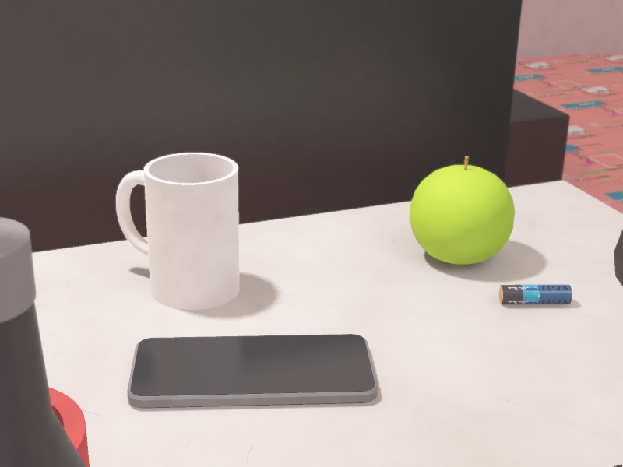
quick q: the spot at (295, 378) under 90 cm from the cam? Yep
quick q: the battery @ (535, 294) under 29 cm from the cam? Nope
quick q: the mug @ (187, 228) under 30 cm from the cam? Nope
